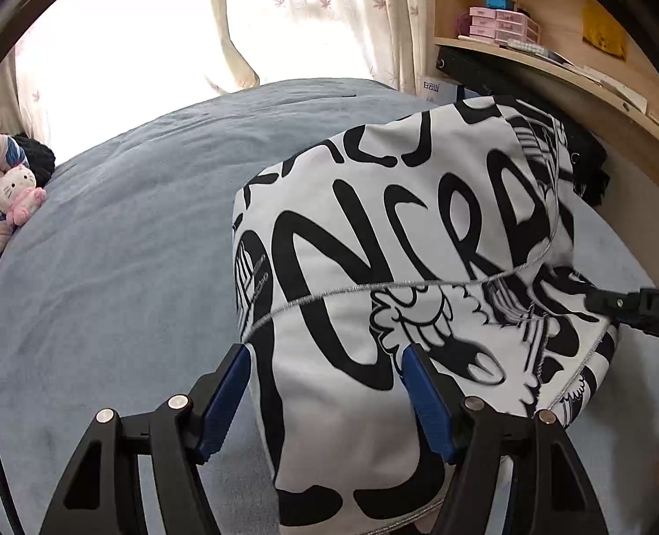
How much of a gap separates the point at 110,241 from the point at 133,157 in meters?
0.272

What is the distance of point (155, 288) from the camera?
0.180 metres

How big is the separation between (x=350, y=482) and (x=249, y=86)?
1062 millimetres

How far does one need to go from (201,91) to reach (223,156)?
69.5cm

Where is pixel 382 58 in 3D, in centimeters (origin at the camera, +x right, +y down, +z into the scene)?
(21.2, -82.4, 82.7)

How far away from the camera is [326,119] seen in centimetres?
40.8

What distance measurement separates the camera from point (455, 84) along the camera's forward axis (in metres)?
0.819

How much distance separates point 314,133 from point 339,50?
79.6cm

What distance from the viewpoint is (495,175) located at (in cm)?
16.5

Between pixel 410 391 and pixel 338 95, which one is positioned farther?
pixel 338 95

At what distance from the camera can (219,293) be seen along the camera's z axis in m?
0.176

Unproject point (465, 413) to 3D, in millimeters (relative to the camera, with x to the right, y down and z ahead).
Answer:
(40, 42, 64)

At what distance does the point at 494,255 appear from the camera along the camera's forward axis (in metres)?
0.168

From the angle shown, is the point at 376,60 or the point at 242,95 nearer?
the point at 242,95

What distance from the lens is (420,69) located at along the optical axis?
0.886 m

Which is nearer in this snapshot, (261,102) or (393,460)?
(393,460)

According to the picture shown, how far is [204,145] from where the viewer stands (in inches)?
14.46

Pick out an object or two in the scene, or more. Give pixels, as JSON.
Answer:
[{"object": "blue-grey bed", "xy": [126, 254]}, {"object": "Hello Kitty plush", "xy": [18, 193]}]
